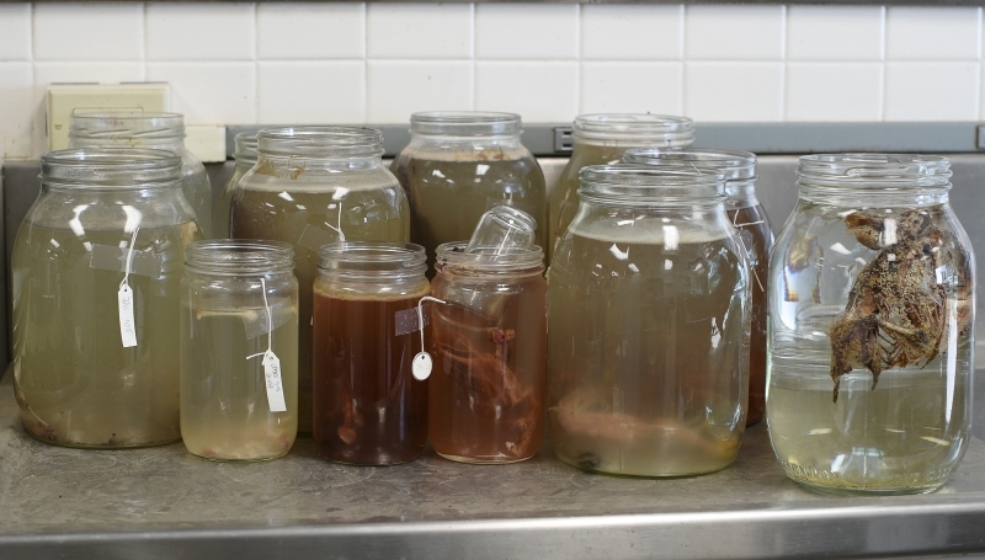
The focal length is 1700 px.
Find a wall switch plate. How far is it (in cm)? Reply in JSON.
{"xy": [99, 101], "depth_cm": 160.8}
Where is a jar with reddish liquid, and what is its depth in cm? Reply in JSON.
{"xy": [368, 352], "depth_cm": 131.9}
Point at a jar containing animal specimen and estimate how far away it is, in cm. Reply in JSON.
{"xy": [872, 326], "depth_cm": 125.3}
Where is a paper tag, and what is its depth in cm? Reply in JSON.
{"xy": [126, 316], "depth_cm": 134.5}
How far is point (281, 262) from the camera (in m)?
1.328
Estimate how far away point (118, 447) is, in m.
1.369
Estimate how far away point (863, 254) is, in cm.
126.9
